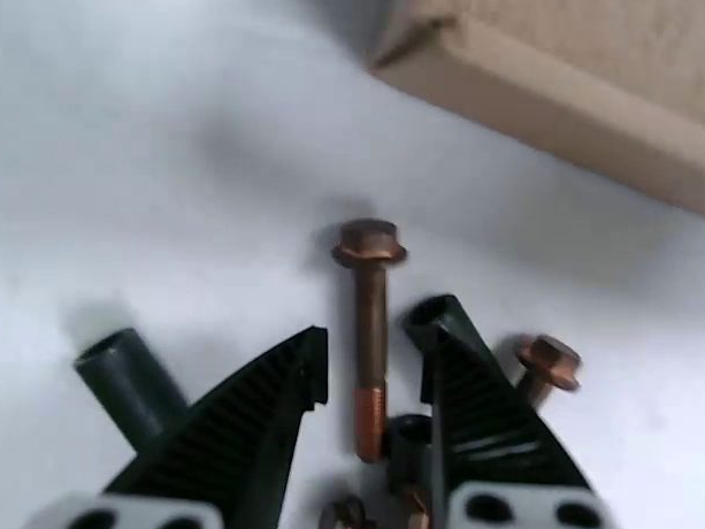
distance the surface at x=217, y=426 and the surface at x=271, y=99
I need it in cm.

About 9 centimeters.

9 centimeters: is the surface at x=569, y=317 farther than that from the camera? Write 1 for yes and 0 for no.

1

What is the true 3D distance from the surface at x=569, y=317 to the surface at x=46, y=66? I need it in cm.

approx 17 centimeters

